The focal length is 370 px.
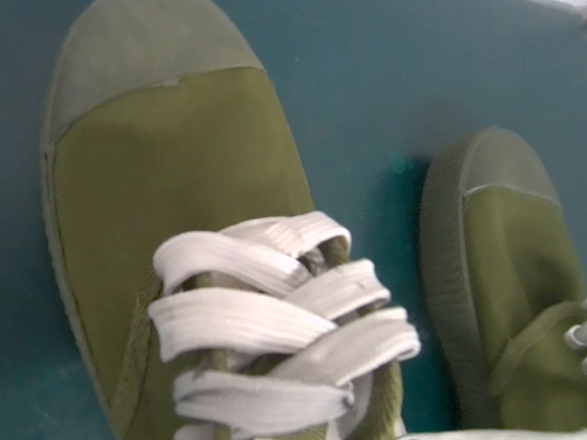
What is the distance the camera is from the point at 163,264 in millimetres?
77

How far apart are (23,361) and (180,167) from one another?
0.269ft

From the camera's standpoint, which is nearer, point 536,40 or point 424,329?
point 424,329

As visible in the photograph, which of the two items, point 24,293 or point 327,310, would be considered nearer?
point 327,310

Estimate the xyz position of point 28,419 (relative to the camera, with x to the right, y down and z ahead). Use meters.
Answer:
(-0.089, 0.063, 0.106)

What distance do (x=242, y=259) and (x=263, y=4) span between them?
0.163 metres

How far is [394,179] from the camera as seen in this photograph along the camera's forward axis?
233mm

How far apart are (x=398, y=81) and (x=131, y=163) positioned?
0.189 metres

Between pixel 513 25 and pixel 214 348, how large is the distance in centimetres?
37.9

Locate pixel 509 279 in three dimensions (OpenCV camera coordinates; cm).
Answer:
(10.2, 2.9, 20.7)

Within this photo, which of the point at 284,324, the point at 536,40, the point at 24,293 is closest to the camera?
the point at 284,324

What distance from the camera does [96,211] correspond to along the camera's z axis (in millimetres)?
105

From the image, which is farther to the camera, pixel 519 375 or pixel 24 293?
pixel 519 375

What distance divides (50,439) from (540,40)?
448mm

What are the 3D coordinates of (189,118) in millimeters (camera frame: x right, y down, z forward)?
(-34, -31, 119)

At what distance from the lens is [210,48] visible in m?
0.131

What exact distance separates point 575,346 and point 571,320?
1.1cm

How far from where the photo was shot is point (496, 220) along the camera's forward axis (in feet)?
0.704

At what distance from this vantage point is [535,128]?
1.116ft

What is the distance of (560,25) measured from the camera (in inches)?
16.50

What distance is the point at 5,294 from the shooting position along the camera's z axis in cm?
10.9

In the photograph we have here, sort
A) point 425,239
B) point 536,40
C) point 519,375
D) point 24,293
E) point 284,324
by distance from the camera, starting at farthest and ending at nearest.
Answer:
1. point 536,40
2. point 425,239
3. point 519,375
4. point 24,293
5. point 284,324

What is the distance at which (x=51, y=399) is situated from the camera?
4.37 inches
